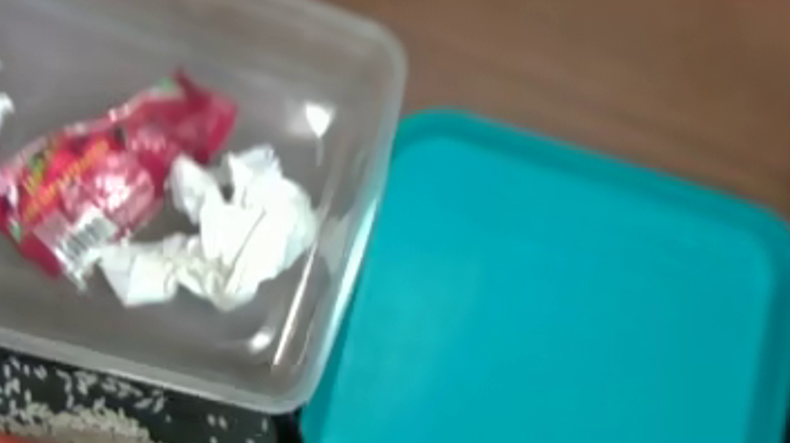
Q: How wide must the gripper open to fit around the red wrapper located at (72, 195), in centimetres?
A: 6.1 cm, roughly.
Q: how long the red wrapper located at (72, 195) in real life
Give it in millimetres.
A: Around 121 mm, longest side.
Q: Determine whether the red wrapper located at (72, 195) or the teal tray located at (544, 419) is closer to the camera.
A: It's the red wrapper.
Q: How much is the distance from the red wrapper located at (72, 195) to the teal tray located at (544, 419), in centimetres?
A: roughly 30.3 cm
